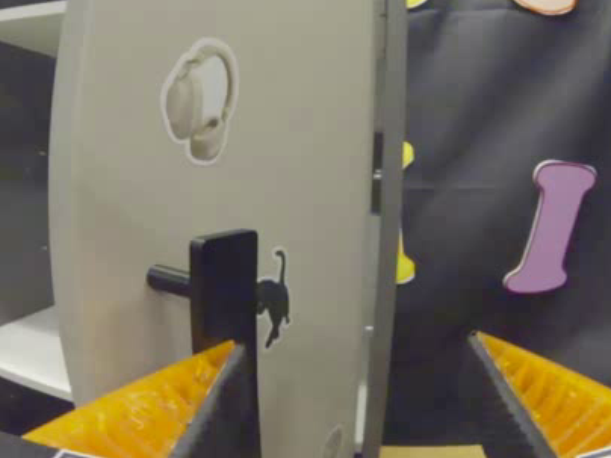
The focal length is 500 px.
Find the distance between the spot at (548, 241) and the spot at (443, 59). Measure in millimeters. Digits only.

452

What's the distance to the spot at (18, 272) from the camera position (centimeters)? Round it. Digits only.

63

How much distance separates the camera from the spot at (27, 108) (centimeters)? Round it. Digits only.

65

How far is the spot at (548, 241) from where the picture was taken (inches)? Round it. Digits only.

34

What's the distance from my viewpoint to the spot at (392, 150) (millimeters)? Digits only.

349

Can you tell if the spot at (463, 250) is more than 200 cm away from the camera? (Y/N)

N

